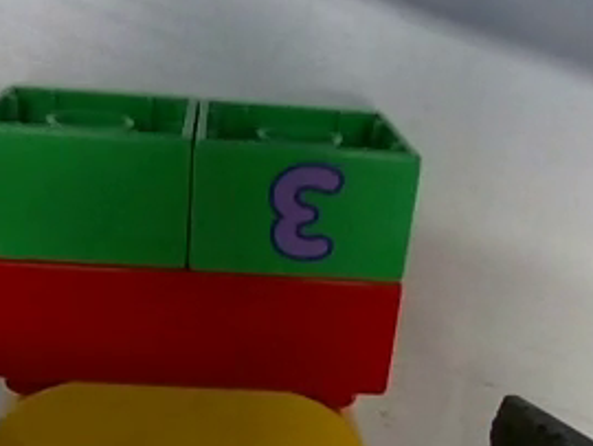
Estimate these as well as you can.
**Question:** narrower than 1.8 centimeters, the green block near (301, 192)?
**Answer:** No

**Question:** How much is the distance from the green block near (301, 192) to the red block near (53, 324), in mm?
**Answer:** 41 millimeters

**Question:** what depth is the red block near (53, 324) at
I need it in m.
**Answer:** 0.126 meters

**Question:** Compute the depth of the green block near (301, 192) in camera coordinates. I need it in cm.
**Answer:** 11.9 centimeters

